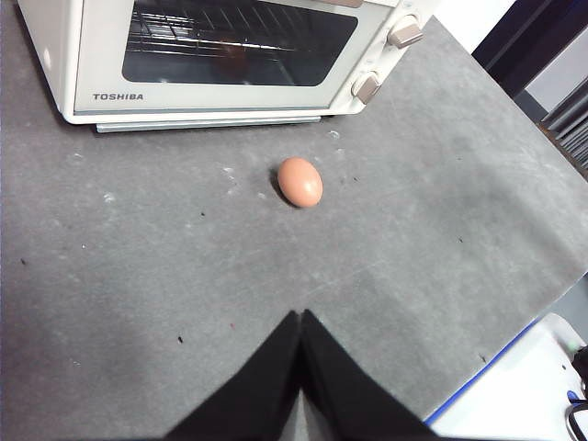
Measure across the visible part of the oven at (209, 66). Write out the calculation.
Actual size ≈ 37.3 cm
Opposite edges: (41, 66), (394, 66)
Size in the image = 394 - 41 = 353 px
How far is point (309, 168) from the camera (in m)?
0.45
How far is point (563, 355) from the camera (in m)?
0.52
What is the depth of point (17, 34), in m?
0.41
